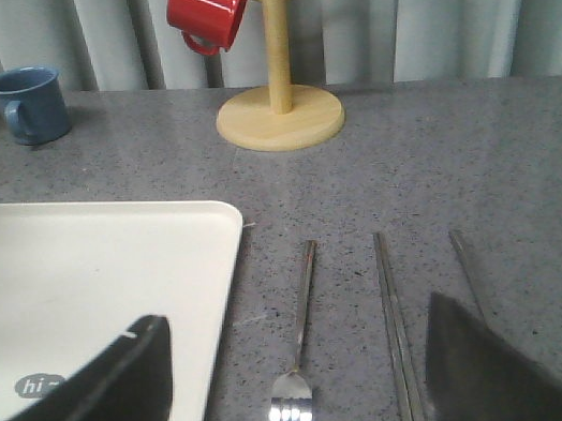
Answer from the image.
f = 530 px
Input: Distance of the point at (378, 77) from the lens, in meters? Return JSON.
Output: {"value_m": 0.700}
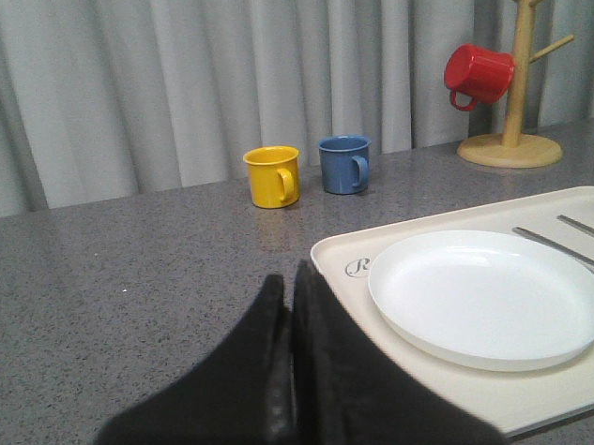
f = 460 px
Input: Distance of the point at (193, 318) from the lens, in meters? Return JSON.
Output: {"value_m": 0.419}
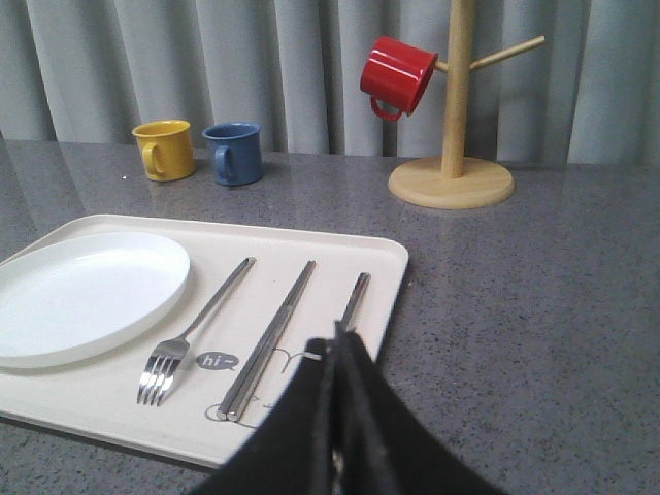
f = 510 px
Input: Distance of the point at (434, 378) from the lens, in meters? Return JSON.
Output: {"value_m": 0.338}
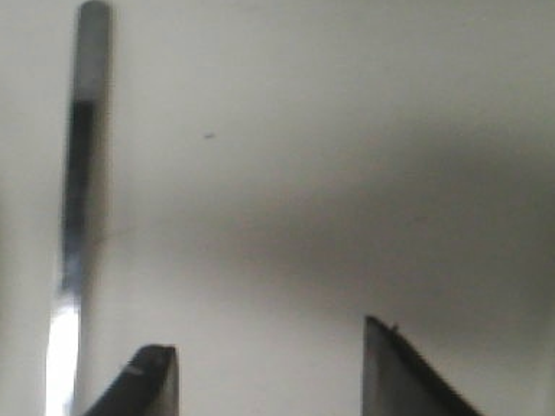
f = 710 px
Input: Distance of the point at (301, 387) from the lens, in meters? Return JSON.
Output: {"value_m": 0.208}
